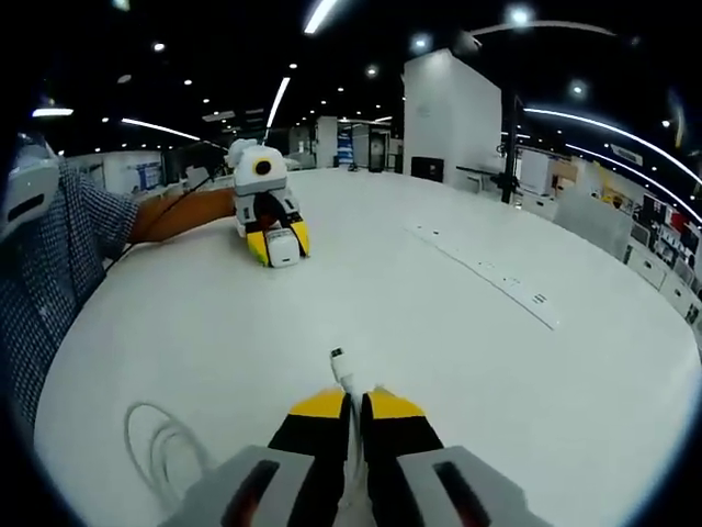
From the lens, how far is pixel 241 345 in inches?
6.32

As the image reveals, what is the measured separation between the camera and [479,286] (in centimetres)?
23.7

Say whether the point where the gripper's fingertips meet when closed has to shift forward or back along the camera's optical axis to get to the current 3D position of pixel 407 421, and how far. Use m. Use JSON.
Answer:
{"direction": "back", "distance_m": 0.054}

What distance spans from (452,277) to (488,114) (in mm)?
3252

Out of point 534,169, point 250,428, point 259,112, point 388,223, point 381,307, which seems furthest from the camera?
point 259,112

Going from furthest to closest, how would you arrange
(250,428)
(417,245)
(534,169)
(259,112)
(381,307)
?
1. (259,112)
2. (534,169)
3. (417,245)
4. (381,307)
5. (250,428)

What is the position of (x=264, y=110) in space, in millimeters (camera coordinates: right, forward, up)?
(-2441, 4779, 4586)

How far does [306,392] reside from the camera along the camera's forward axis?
0.130 m

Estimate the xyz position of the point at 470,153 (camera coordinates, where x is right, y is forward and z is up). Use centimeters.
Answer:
(141.0, 226.1, 151.1)

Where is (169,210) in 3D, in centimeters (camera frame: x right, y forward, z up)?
(-34.0, 31.3, 12.4)

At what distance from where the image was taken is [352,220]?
0.439 metres

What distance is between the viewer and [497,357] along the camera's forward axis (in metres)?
0.148

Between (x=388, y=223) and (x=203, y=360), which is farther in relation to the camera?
(x=388, y=223)

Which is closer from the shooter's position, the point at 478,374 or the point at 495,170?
the point at 478,374

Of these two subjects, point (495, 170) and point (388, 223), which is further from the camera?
point (495, 170)

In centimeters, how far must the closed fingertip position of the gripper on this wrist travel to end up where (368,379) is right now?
1.6

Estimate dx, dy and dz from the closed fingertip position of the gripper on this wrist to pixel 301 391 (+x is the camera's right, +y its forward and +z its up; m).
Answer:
(-0.044, 0.003, -0.016)

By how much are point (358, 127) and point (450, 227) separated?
6636 millimetres

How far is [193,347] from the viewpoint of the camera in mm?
152

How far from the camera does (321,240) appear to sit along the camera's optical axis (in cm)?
34.3

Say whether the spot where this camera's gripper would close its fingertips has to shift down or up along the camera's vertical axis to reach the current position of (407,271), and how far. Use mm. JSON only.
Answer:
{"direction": "up", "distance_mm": 62}

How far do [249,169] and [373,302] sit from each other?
0.231m

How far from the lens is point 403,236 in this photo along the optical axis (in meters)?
0.363

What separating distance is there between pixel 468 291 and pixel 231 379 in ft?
0.769

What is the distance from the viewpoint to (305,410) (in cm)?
8.4

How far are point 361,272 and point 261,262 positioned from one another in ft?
0.421

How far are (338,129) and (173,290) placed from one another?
6.828 m
